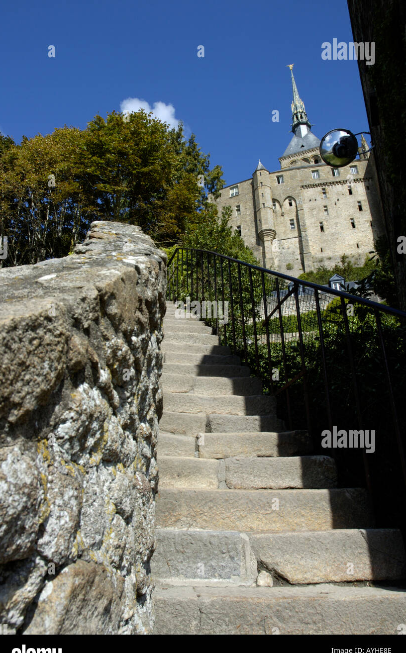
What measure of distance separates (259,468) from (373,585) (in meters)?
0.86

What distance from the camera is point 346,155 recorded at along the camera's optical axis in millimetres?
4427

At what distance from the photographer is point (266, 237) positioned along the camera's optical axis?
1795 inches

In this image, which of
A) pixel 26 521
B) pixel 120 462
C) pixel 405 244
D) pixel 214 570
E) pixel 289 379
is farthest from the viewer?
pixel 289 379

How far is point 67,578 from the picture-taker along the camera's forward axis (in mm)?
973

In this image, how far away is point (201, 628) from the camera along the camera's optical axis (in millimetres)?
1703

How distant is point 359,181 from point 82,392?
49944 mm

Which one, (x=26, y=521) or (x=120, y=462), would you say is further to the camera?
(x=120, y=462)

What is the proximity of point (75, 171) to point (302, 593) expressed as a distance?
16.8 meters

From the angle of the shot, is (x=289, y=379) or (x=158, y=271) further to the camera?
(x=289, y=379)

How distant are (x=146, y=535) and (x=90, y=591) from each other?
76cm

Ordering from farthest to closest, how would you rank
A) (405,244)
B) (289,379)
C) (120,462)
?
(289,379) → (405,244) → (120,462)

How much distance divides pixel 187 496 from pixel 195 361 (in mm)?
2087

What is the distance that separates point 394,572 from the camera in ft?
6.92

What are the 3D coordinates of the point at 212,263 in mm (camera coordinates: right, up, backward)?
(185, 1269, -8454)

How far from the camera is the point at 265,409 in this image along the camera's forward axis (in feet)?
11.6

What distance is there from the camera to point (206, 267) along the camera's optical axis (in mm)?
7739

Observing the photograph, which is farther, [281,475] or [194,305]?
[194,305]

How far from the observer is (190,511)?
2.30 metres

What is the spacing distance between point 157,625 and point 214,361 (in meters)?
2.81

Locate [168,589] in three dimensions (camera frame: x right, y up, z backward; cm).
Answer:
(-16, -118, -187)

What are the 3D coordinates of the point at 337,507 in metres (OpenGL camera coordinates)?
(0.78, -1.05, -2.43)

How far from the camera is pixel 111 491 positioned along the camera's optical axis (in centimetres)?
139
